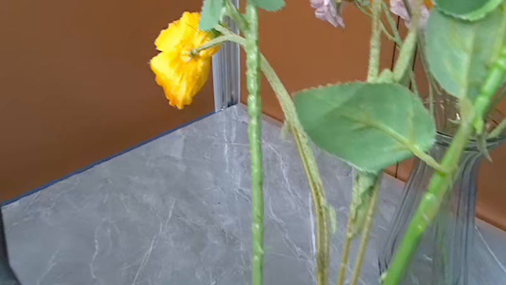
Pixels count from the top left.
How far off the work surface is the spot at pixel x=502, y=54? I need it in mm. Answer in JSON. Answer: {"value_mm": 351}
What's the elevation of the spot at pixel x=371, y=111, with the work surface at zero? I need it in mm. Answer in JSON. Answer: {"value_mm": 333}
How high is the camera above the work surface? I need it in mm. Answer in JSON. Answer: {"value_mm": 395}
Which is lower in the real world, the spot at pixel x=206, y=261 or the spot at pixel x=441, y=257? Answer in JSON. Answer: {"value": "spot at pixel x=206, y=261"}
